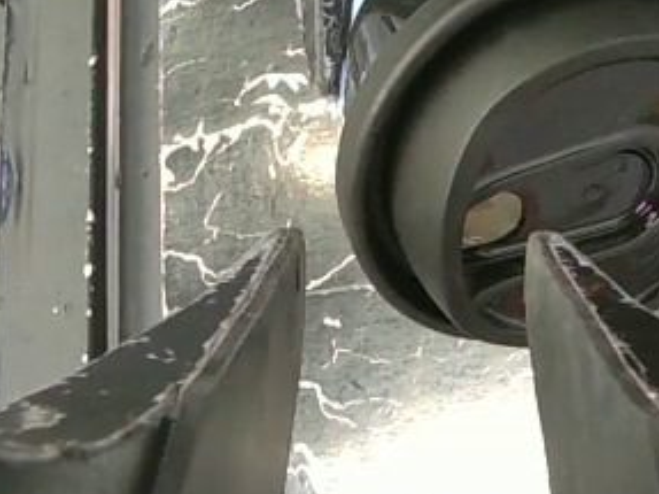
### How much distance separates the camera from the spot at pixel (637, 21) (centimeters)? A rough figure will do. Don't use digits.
fourteen centimetres

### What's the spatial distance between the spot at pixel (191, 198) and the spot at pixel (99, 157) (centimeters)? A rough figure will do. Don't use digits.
seven centimetres

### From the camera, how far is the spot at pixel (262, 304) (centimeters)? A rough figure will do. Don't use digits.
eleven centimetres

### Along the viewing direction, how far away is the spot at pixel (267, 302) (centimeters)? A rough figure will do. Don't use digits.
twelve centimetres

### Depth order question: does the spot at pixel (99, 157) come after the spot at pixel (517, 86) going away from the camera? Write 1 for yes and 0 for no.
1

